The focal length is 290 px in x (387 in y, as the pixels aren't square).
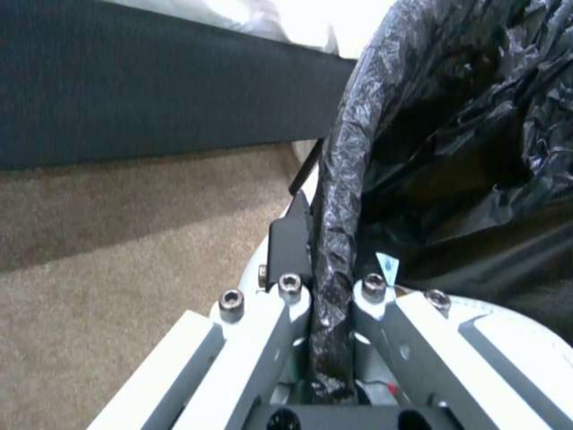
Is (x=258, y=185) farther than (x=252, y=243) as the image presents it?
Yes

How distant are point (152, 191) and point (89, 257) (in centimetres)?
15.4

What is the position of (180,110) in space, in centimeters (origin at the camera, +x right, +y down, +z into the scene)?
(-13.1, -9.5, 36.0)

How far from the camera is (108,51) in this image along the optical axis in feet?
0.884

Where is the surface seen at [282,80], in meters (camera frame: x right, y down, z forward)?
(-0.005, -0.146, 0.429)

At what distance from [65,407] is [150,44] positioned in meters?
0.361

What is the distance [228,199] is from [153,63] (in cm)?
38.6

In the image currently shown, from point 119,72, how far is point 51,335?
11.99 inches

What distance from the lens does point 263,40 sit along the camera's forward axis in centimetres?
36.8

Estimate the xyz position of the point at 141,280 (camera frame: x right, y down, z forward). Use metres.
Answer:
(-0.248, 0.088, 0.496)

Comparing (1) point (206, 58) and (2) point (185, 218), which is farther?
(2) point (185, 218)

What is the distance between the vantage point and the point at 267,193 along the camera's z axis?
0.752m

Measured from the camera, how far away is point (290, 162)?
85.5 cm

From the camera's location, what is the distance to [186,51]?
0.315 meters

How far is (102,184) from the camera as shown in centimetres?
53.5

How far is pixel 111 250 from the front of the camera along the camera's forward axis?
1.613 feet

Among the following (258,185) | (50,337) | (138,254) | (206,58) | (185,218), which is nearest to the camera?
(206,58)

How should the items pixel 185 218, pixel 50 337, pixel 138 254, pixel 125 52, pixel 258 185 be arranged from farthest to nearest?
1. pixel 258 185
2. pixel 185 218
3. pixel 138 254
4. pixel 50 337
5. pixel 125 52

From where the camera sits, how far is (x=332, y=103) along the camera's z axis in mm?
553

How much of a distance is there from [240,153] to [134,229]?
32.1cm

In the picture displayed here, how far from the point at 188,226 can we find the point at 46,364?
27.3cm

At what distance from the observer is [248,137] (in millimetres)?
474

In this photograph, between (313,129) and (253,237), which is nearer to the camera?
(313,129)
